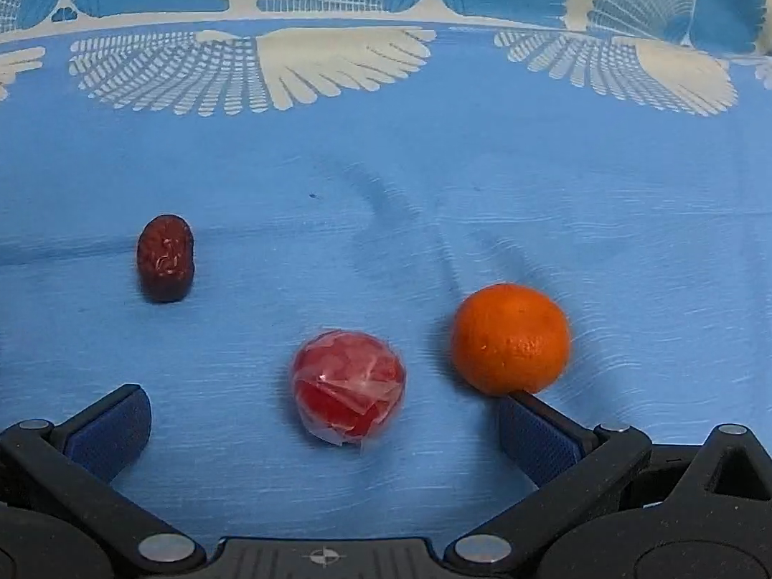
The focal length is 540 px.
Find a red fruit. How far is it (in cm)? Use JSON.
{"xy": [349, 382], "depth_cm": 13.5}
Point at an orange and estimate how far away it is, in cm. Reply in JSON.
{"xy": [511, 334], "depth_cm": 14.4}
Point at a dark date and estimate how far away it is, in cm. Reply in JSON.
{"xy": [165, 250], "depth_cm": 18.2}
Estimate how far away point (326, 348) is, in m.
0.14
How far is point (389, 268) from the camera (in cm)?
19.2
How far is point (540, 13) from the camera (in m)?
0.42
